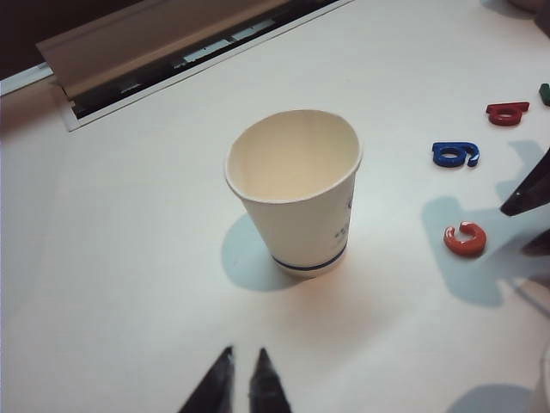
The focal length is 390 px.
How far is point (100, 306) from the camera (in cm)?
26.2
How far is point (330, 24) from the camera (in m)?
0.476
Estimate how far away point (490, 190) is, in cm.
27.2
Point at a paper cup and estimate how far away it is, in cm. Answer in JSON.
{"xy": [293, 163], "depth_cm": 24.3}
